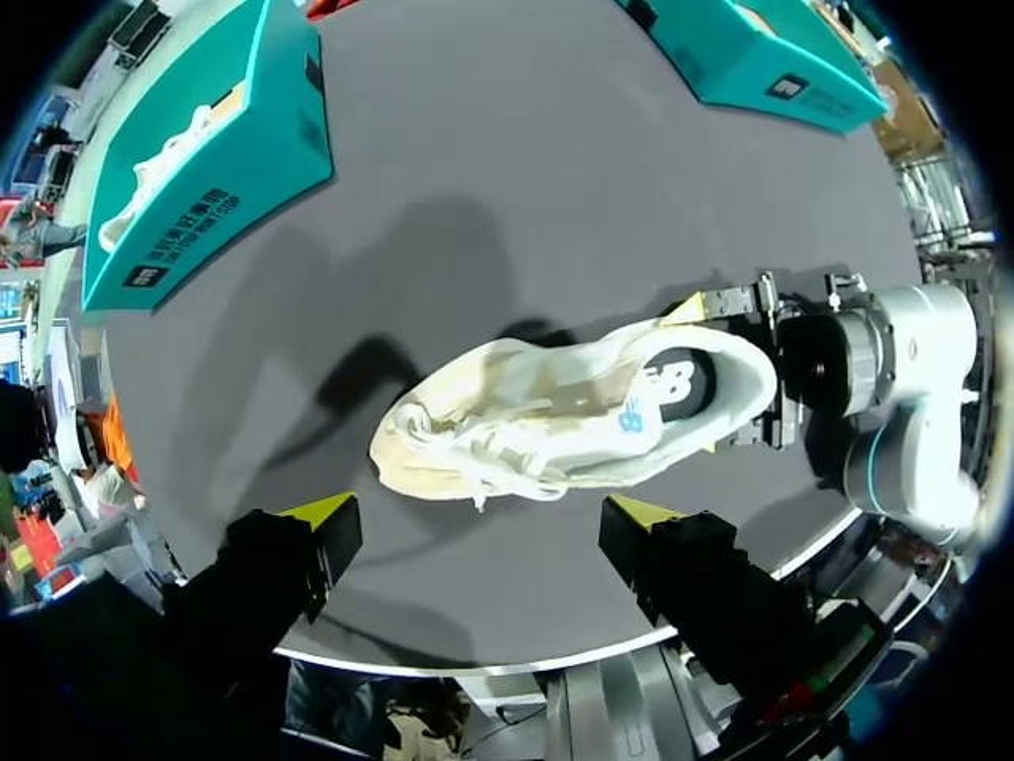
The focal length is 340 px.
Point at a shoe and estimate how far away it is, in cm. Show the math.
Position in the image: (518, 419)
Endpoints: (564, 348), (583, 486)
Size in pixels = √((583 - 564)² + (486 - 348)²) = 139 px
Real size ≈ 8.5 cm
Distance from the camera = focal length · real size / size in pixels = 340 · 8.5 / 139 = 20.8 cm
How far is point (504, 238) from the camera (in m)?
0.261
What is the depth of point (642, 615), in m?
0.307
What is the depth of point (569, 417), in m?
0.181
